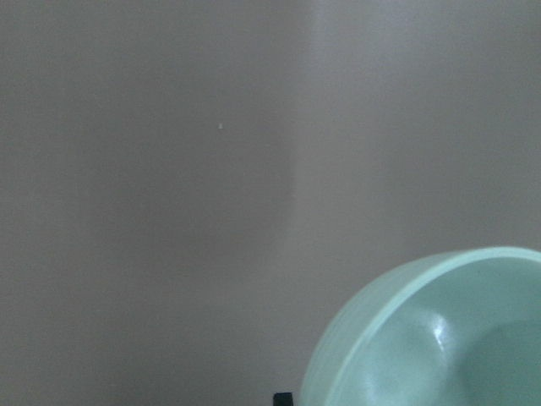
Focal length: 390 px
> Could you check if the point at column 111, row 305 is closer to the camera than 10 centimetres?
No
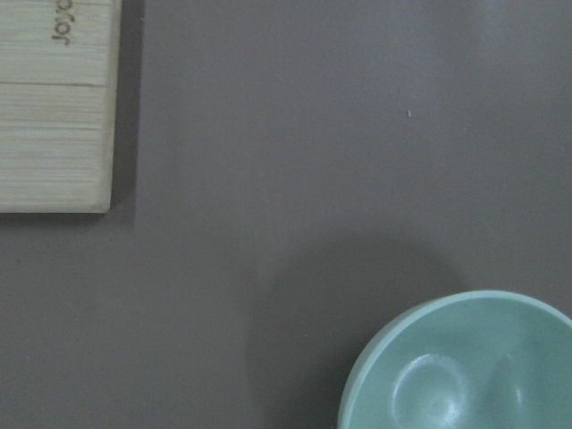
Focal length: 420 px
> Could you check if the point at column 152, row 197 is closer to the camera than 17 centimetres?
No
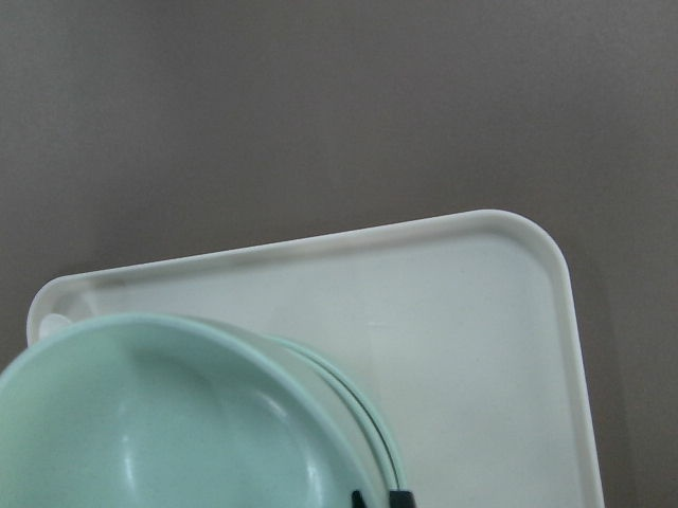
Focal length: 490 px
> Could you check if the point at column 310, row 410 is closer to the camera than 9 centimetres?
No
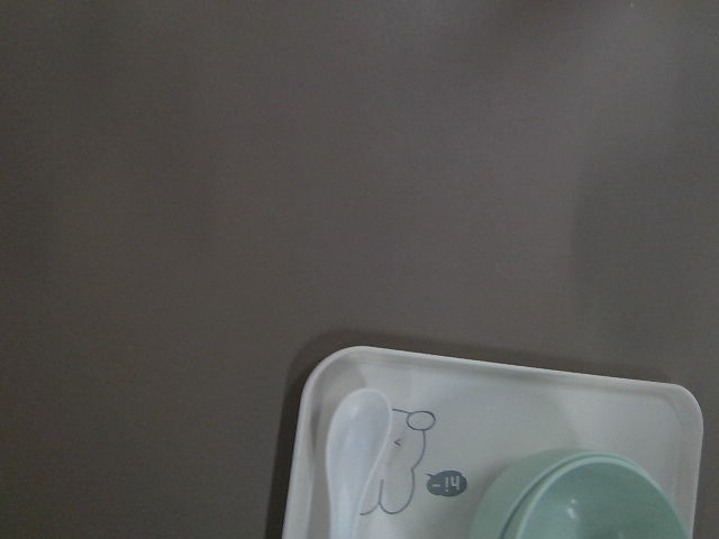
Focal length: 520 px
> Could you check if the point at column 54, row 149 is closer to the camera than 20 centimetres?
No
